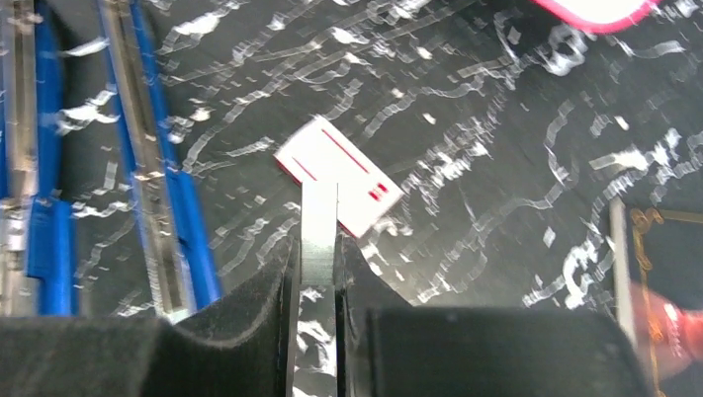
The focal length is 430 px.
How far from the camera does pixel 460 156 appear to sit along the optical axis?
27.1 centimetres

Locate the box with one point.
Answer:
(341, 173)

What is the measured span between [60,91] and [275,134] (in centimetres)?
14.1

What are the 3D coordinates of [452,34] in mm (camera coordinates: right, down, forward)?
(69, -113, 295)

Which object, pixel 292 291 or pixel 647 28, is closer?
pixel 292 291

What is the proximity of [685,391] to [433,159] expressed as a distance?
0.179 m

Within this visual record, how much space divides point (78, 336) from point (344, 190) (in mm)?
220

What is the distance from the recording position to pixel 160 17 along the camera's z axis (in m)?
0.291

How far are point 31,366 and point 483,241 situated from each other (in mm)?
248

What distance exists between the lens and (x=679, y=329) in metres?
0.235

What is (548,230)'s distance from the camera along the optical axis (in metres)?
0.260

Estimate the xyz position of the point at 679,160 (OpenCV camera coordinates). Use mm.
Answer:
(209, -24, 275)

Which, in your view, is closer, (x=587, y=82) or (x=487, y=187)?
(x=487, y=187)

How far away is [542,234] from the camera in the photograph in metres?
0.259

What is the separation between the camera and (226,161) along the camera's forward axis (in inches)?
10.42

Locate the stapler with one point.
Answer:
(146, 151)

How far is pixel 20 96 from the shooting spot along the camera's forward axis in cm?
24.4

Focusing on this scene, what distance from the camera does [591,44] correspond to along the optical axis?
0.297 metres

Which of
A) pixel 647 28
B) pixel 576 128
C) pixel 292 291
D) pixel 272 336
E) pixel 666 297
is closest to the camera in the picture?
pixel 272 336

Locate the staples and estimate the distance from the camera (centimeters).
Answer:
(318,228), 14.7 centimeters
